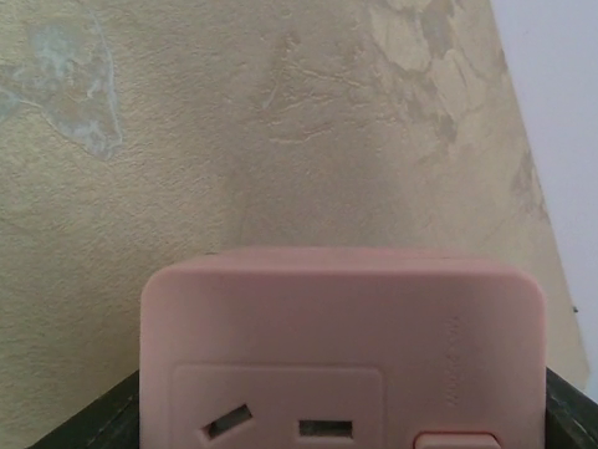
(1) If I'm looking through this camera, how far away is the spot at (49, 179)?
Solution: 10.9 cm
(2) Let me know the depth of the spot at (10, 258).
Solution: 10.4 cm
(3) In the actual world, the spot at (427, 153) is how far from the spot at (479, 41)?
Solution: 8.6 cm
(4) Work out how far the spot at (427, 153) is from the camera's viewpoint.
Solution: 21.5 cm
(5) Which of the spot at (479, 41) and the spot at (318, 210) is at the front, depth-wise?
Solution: The spot at (318, 210)
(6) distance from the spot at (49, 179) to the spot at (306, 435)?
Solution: 7.9 cm
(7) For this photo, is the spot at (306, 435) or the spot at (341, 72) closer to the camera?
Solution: The spot at (306, 435)
